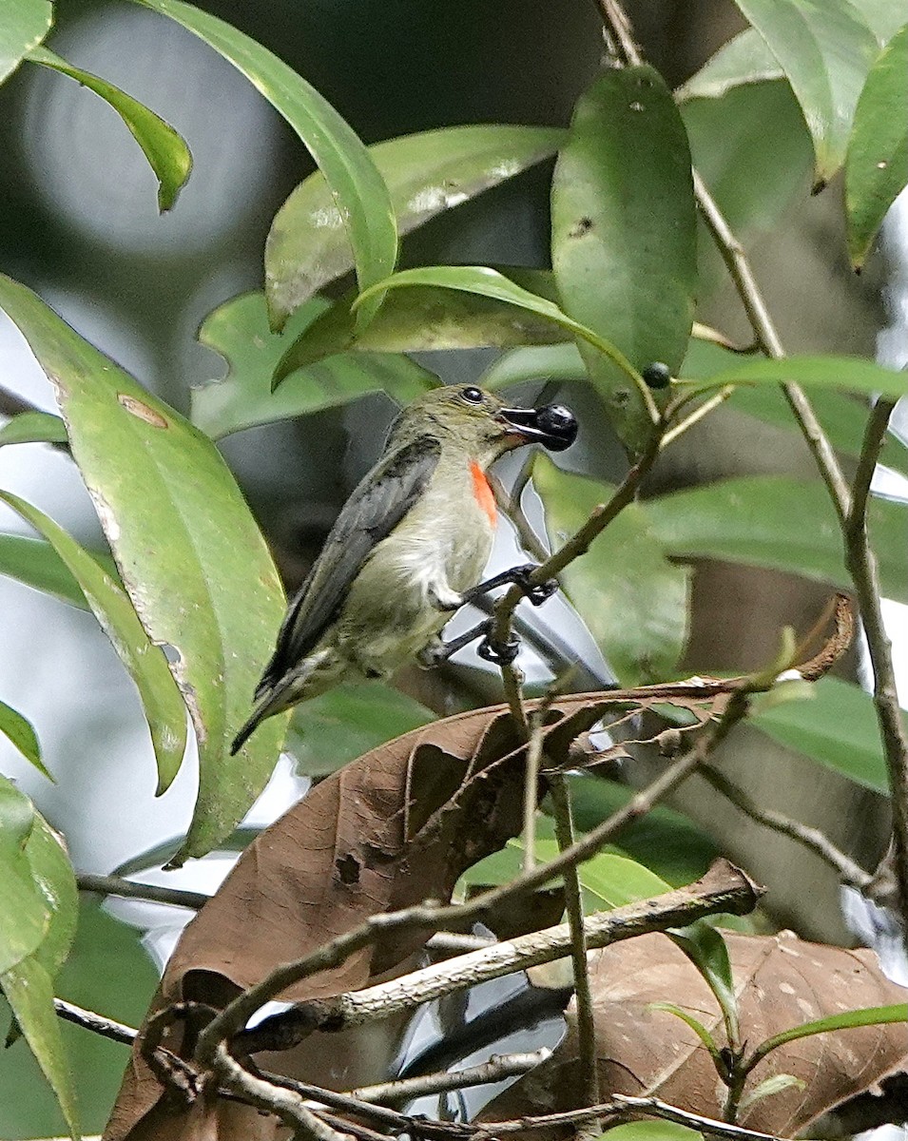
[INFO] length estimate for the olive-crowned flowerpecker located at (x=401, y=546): 3.7 in
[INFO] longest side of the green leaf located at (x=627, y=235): 2.5 in
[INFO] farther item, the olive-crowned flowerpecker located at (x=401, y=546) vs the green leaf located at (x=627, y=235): the olive-crowned flowerpecker
